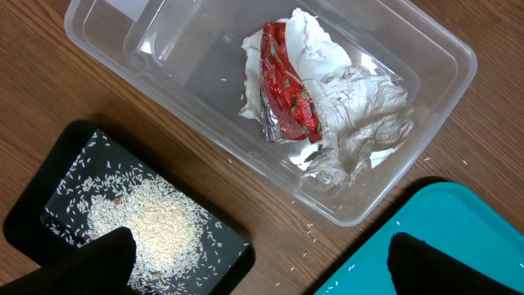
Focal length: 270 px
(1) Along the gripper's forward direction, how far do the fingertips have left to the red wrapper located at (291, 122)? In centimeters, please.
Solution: 19.2 cm
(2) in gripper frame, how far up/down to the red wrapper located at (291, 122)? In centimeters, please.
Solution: Down 2.7 cm
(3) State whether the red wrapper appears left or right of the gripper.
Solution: Right
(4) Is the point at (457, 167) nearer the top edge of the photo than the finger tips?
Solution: Yes
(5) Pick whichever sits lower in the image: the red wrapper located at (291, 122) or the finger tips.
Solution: The finger tips
